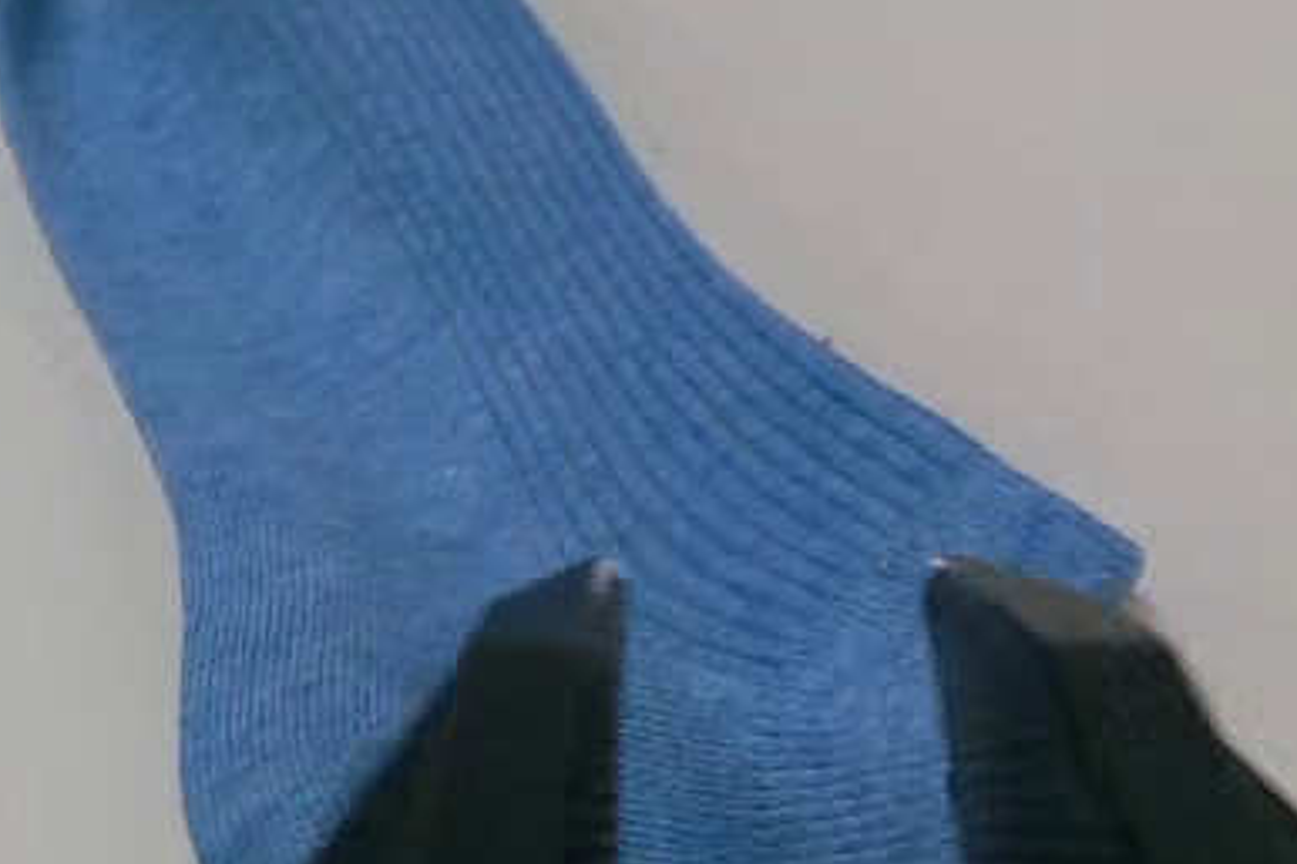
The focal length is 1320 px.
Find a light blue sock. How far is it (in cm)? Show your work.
Pixel: (428, 354)
Edges: (189, 808), (701, 247)
Span in the image = √((701 - 189)² + (808 - 247)²) = 760 px
Physical span ≈ 9.2 cm
Distance from the camera = focal length · physical span / span in the image = 1320 · 9.2 / 760 = 16.0 cm
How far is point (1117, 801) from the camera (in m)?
0.067
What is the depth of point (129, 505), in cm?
16.7
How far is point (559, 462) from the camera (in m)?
0.160
